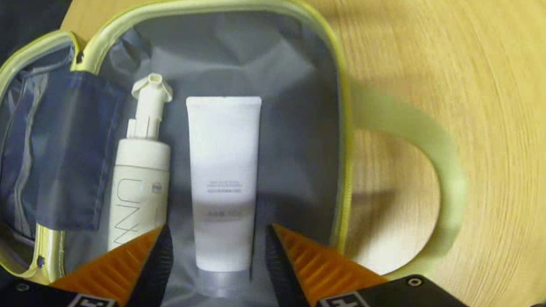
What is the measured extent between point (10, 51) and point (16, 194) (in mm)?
351

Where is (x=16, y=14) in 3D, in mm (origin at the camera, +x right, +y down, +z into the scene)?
(-476, -283, 295)

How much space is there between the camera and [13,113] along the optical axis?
0.793 feet

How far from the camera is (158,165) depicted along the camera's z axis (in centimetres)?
19.4

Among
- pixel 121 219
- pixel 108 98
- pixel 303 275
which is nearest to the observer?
pixel 303 275

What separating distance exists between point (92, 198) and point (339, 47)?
21.2cm

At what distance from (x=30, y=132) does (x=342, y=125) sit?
307mm

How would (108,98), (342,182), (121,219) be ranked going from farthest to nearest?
(108,98)
(121,219)
(342,182)

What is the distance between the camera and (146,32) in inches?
8.15

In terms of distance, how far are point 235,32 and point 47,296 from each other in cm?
21.8

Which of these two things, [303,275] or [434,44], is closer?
[303,275]

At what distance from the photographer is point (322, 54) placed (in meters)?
0.165

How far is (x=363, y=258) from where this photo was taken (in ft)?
0.616

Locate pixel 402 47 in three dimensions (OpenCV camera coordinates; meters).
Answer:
(0.116, -0.095, 0.208)

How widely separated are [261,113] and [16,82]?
32.2cm

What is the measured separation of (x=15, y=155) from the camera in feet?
0.746

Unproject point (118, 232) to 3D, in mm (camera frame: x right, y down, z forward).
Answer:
(-106, 70, 173)

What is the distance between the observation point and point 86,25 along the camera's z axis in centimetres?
30.4

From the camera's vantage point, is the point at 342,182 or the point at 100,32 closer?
the point at 342,182

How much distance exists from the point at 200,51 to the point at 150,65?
57mm

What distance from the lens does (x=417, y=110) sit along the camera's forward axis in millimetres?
199

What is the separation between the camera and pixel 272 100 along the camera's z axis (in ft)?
0.685
